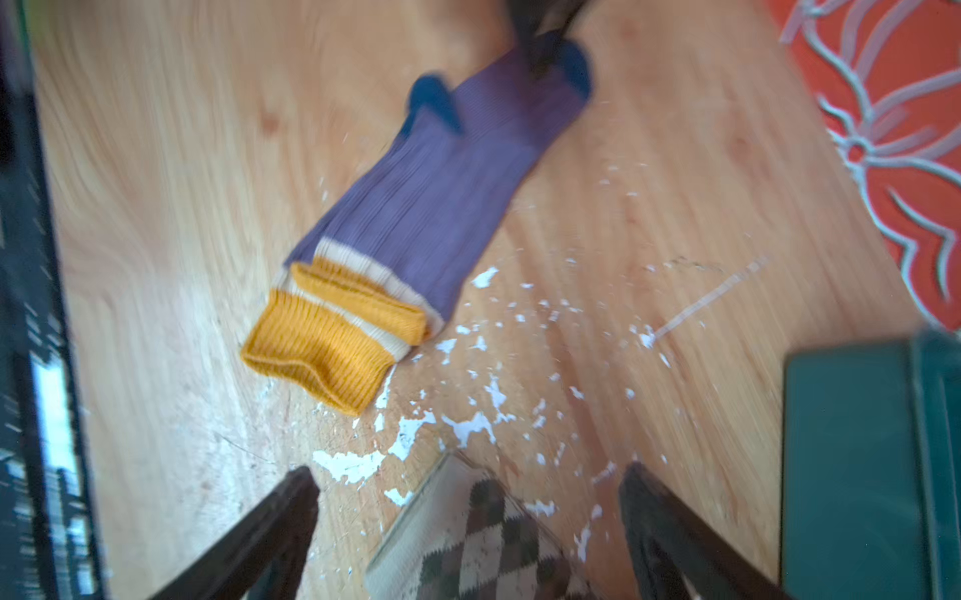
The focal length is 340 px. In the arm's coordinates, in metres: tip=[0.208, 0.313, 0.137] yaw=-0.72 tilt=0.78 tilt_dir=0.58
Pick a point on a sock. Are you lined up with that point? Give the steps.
Sock: pixel (365, 292)
Going straight down, the gripper lands at: (415, 434)
Gap right in the picture ≈ -0.035 m
Gap up in the picture ≈ 0.077 m
Picture right, in the arm's axes = (cos(yaw), sin(yaw)) = (cos(-0.72), sin(-0.72)) = (0.752, -0.659)
Picture up, in the arm's axes = (-sin(yaw), cos(yaw)) = (0.659, 0.752)
Move = gap right × picture right + gap up × picture up = -0.035 × (0.752, -0.659) + 0.077 × (0.659, 0.752) = (0.024, 0.081) m
New position = tip + move = (0.208, 0.313) + (0.024, 0.081) = (0.232, 0.394) m
Distance to move = √(0.024² + 0.081²) = 0.084 m
Lined up (within 0.02 m)? 0.084 ≥ 0.02, so no
